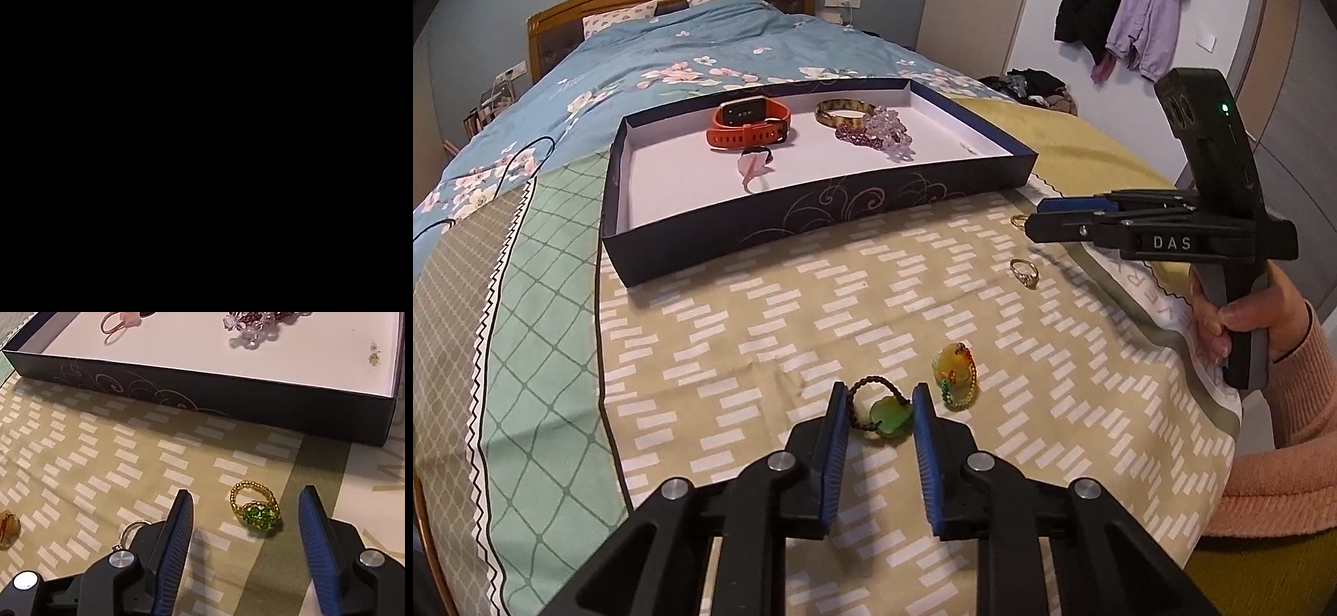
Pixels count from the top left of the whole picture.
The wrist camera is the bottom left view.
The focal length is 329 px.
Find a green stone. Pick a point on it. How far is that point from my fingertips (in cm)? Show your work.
Where the fingertips would meet: at (245, 508), depth ≈ 12.9 cm
Green stone: at (258, 510), depth ≈ 12.4 cm
Forward = object depth - fingertip depth = 12.4 - 12.9 = -0.5 cm
Right of the fingertips ≈ 0.5 cm
Down from the fingertips ≈ -0.1 cm
Distance = √(forward² + right² + down²) = √((-0.5)² + 0.5² + (-0.1)²) = 0.7 cm
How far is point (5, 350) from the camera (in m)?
0.224
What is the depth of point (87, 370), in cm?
18.6
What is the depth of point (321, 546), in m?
0.086
